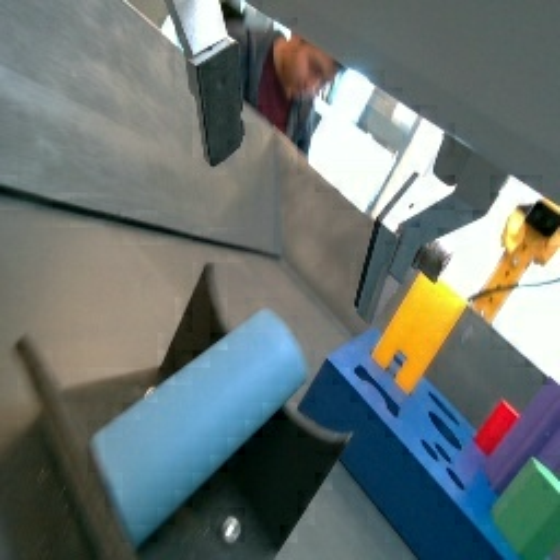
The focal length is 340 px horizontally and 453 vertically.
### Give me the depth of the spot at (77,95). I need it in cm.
33.5 cm

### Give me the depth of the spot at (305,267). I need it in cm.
64.7 cm

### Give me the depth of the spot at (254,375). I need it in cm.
16.9 cm

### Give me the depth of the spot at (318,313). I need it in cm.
57.6 cm

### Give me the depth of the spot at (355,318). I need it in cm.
60.9 cm

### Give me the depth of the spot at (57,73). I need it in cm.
32.1 cm

